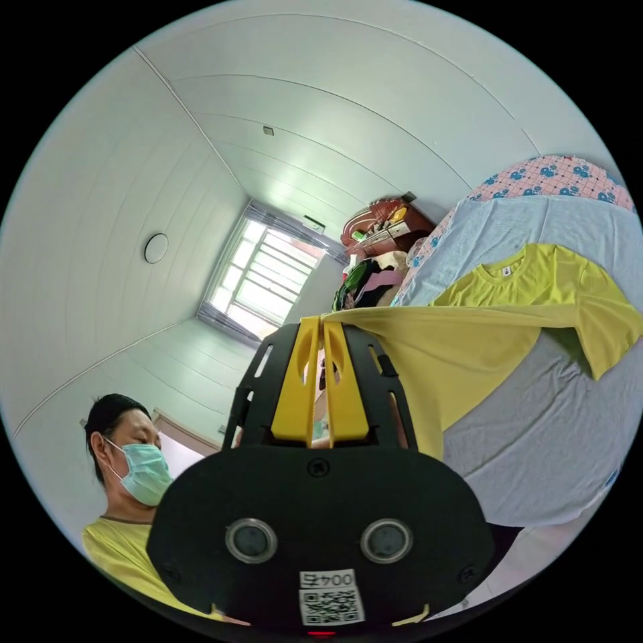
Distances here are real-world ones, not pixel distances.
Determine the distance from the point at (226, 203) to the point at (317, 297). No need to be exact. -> 2.6m or so.
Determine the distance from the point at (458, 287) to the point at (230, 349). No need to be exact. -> 3.7m or so.
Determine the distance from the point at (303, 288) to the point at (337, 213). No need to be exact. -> 1.8m or so.
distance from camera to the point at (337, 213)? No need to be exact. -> Roughly 2.4m from the viewpoint.
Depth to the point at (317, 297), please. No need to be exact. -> Roughly 3.9m.
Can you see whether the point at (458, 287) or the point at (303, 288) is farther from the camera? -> I'd go with the point at (303, 288).
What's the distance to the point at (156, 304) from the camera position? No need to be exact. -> The depth is 2.3m.
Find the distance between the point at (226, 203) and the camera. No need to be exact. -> Roughly 2.7m from the viewpoint.
